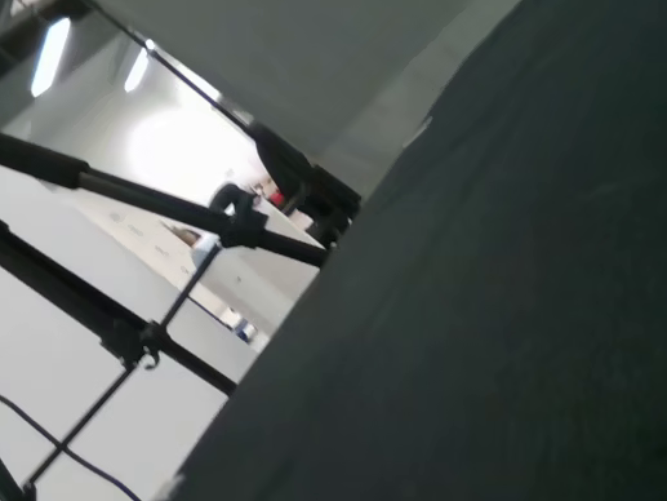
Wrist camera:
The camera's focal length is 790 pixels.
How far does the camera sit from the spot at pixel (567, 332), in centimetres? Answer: 21.2
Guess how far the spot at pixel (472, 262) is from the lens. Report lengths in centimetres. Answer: 32.4
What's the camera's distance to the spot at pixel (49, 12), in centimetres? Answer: 673.5
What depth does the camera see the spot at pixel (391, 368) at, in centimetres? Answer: 31.5
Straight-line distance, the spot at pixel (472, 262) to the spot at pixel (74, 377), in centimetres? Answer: 196.1
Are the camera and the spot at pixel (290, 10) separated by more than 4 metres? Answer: no
